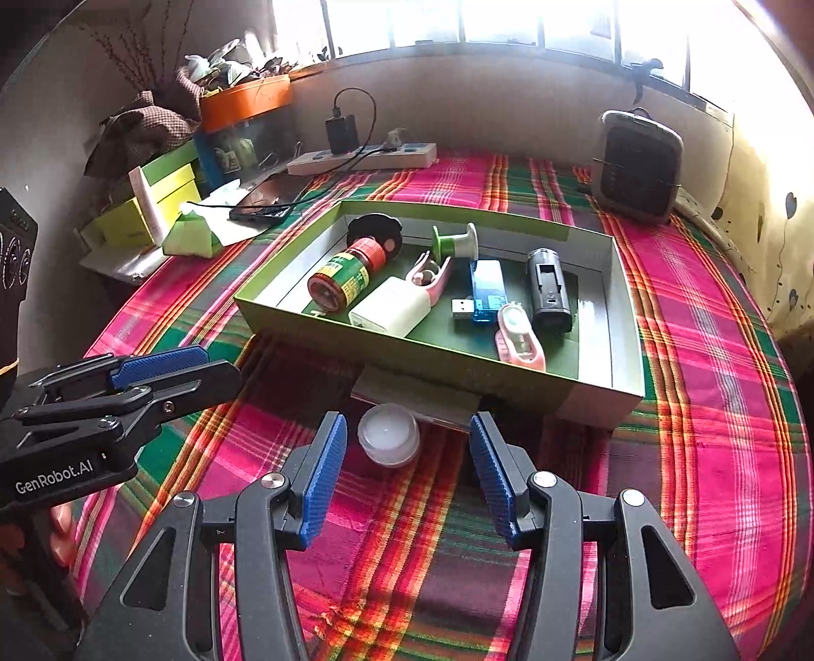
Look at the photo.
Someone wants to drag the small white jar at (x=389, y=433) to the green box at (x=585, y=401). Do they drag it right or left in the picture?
right
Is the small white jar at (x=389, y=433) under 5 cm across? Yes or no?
yes
